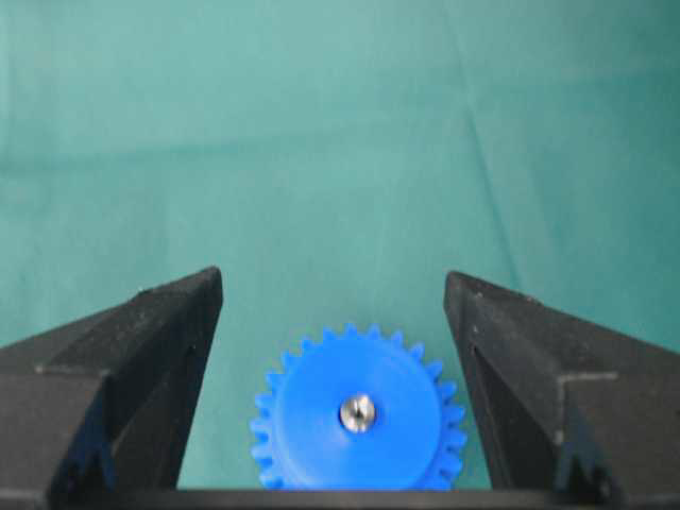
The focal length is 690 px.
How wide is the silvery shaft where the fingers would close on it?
13 mm
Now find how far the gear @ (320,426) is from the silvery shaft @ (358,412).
14 mm
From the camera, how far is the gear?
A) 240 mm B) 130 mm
A) 240 mm
